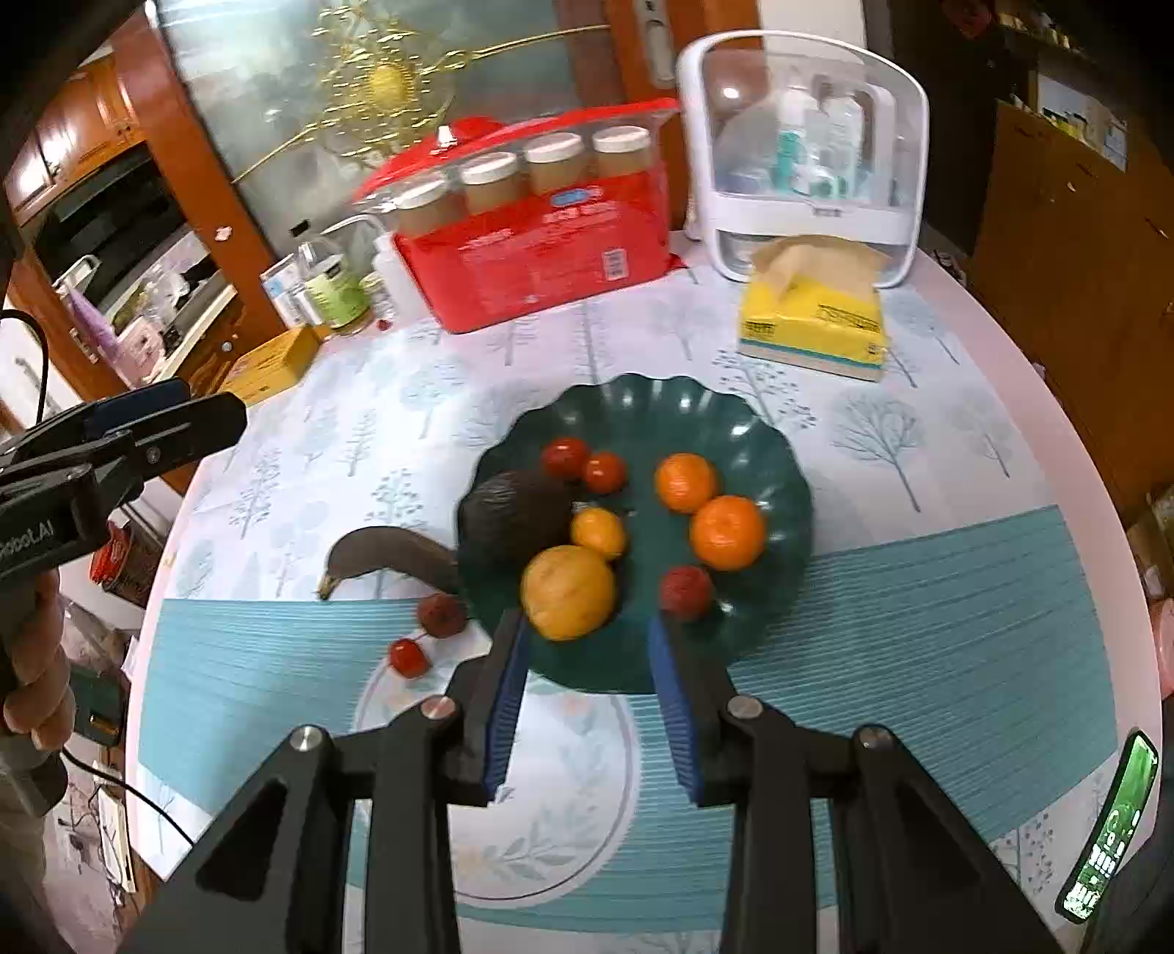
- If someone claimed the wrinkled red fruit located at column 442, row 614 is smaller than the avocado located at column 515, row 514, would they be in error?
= no
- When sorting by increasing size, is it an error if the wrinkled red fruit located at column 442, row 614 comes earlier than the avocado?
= no
